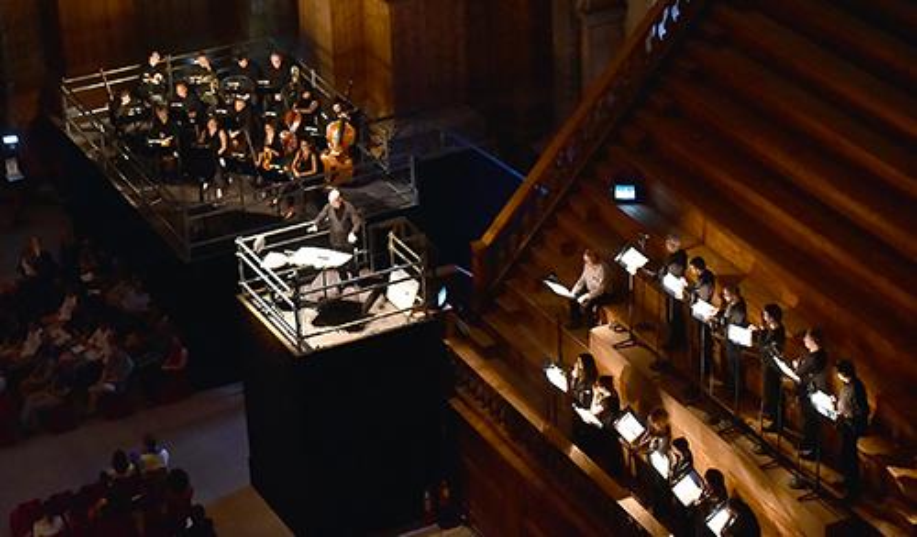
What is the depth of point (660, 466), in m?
22.43
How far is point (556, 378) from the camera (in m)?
23.80
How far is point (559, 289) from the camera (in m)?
24.33
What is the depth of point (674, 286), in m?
22.89
